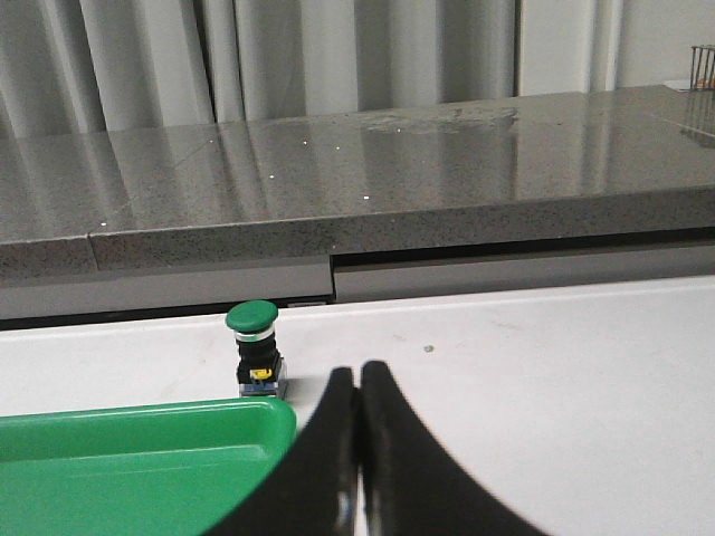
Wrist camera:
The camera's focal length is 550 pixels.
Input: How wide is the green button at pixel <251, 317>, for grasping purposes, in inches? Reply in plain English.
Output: The green button at pixel <251, 317> is approximately 1.4 in in width.
